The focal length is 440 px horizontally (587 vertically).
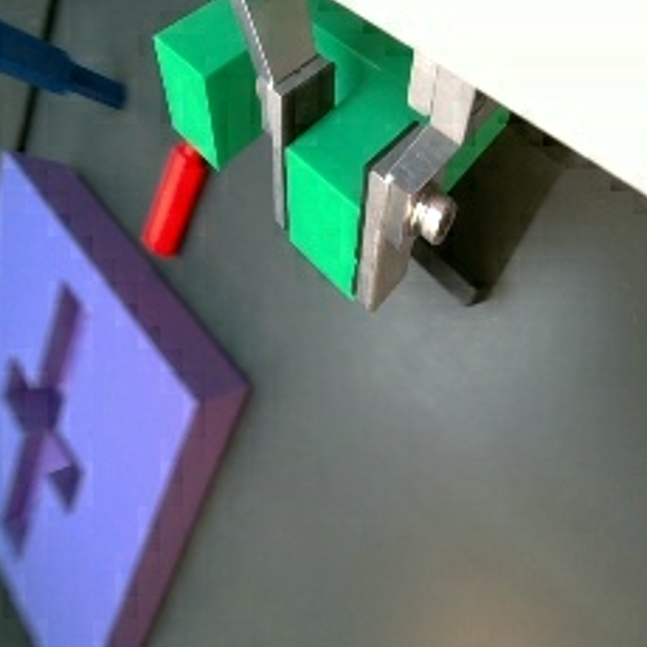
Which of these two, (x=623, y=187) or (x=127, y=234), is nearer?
(x=623, y=187)

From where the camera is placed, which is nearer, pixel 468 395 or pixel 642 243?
pixel 642 243

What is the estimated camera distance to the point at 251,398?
29.5 cm

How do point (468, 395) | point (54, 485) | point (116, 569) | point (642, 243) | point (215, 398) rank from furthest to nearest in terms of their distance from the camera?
point (54, 485)
point (116, 569)
point (215, 398)
point (468, 395)
point (642, 243)

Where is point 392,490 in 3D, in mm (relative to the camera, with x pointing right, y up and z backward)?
(39, -72, -252)

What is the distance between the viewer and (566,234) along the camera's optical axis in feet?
0.681

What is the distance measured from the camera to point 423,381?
0.241 meters

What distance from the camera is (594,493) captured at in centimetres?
20.7

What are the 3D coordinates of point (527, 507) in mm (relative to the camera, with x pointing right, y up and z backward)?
(101, -69, -220)

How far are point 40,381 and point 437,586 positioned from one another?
29.6 centimetres

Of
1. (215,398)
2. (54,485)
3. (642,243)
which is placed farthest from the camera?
(54,485)

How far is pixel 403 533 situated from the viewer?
0.821 feet

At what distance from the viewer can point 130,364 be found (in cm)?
26.9

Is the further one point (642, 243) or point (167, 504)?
point (167, 504)

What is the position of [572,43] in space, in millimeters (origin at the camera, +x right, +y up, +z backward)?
(35, 30, -63)

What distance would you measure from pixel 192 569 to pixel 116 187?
232 millimetres

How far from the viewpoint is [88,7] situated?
353mm

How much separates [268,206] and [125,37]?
0.170m

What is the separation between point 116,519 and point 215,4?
0.785 feet

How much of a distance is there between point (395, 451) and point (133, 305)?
0.176 metres

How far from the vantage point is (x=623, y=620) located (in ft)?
0.668

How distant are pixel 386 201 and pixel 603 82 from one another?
0.182 feet

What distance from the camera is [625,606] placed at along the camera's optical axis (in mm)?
203
